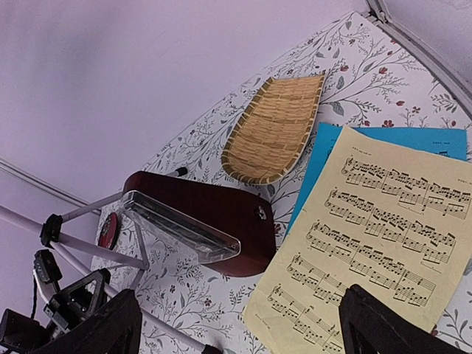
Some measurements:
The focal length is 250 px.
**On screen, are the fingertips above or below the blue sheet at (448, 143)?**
below

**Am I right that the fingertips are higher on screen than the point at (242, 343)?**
yes

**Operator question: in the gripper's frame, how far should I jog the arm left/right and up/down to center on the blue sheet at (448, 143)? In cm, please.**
right 24.1, then up 2.9

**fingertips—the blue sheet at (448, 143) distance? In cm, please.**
28.4

